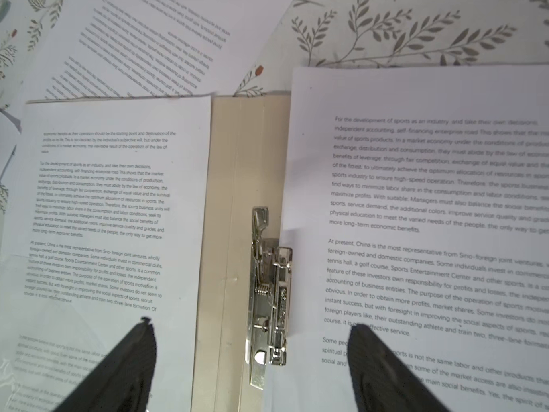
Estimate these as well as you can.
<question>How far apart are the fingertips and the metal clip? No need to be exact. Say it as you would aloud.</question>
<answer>Ten centimetres.</answer>
